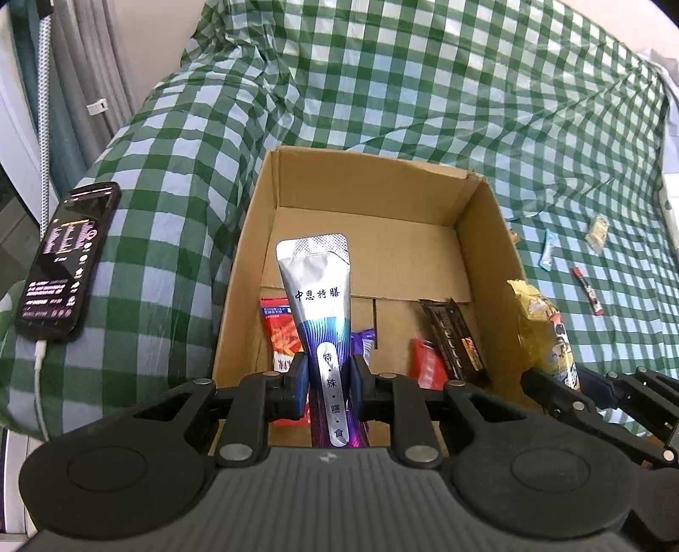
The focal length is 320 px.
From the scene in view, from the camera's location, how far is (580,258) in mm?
480

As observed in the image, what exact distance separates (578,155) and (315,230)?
0.64m

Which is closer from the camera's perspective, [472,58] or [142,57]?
[472,58]

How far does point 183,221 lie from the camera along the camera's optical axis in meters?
0.27

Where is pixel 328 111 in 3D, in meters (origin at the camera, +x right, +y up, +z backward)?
(-0.004, 0.338, -0.555)

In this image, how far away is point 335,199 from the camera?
1.376 ft

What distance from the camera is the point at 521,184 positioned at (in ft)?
1.74

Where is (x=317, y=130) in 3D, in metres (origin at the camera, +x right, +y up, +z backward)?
(-0.025, 0.297, -0.563)

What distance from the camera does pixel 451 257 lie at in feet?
1.36

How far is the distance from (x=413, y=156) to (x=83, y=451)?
1.861 ft

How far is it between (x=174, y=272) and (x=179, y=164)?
12.8 cm

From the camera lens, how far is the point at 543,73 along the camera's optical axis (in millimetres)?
448

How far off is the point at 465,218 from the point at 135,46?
3.124 ft

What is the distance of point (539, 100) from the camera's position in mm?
459

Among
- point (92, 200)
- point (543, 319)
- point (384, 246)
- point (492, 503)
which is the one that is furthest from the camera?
point (384, 246)

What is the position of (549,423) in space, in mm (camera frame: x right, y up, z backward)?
(56, -36, -60)

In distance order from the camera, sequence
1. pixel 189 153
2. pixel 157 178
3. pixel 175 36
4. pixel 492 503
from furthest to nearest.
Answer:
pixel 175 36 > pixel 189 153 > pixel 157 178 > pixel 492 503

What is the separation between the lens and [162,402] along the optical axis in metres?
0.08

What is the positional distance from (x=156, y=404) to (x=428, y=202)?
40.8 centimetres

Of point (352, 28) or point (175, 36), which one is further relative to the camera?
point (175, 36)

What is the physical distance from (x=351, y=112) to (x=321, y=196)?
26.3 cm

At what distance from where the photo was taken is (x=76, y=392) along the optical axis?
0.532ft

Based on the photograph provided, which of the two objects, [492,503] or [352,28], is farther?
[352,28]
